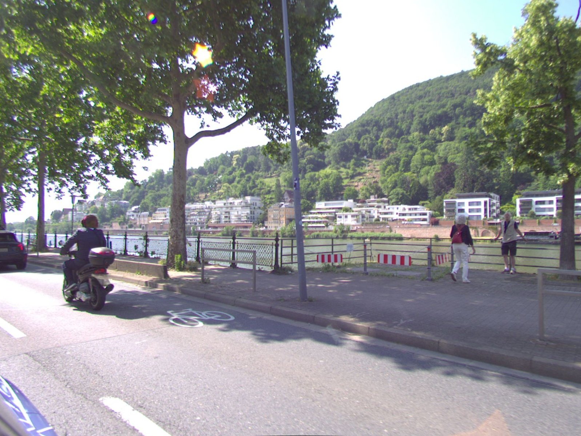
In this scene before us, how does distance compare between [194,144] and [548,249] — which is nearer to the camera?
[548,249]

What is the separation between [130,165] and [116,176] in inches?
109

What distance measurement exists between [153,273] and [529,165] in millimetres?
11516

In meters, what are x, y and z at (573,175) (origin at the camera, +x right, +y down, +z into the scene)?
(7.23, -1.06, 9.01)

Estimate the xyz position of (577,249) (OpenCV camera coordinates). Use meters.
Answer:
(7.64, 0.81, 9.40)

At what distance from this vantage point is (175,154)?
41.5 ft

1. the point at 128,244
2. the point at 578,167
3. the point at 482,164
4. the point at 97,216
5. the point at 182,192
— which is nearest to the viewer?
the point at 97,216

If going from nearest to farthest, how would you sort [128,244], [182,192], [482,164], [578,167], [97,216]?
[97,216] < [578,167] < [482,164] < [182,192] < [128,244]

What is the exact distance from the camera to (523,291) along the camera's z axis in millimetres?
8078

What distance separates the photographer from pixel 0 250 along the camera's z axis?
1296cm

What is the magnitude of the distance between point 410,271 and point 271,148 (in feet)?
25.8

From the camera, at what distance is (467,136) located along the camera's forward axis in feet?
35.5

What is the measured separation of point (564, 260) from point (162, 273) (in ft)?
37.6

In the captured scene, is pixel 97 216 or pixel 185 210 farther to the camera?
pixel 185 210

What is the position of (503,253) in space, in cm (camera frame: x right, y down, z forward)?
(669, 107, 1115)

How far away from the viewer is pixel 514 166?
10819 mm

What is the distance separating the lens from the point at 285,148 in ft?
55.2

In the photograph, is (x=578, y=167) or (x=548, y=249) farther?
(x=548, y=249)

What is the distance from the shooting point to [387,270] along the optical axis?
12.0m

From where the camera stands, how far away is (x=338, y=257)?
1112cm

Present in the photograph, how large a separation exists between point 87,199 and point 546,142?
37.4m

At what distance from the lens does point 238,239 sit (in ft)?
44.4

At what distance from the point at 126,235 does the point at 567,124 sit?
20.9 meters
